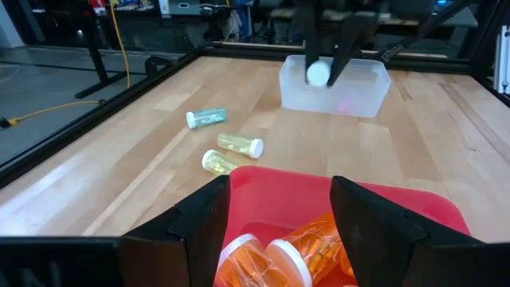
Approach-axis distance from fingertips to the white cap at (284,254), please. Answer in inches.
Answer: 2.0 inches
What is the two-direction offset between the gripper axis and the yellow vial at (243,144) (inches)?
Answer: left 1.2 inches; down 2.5 inches
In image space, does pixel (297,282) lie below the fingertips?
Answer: yes
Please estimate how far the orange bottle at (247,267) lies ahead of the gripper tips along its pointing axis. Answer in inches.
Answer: 1.8 inches
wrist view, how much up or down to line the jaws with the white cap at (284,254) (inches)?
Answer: down 3.2 inches
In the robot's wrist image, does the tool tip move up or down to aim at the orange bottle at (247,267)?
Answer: down
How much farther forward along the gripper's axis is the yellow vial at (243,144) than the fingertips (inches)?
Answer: 9.3 inches
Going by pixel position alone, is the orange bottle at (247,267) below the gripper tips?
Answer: yes
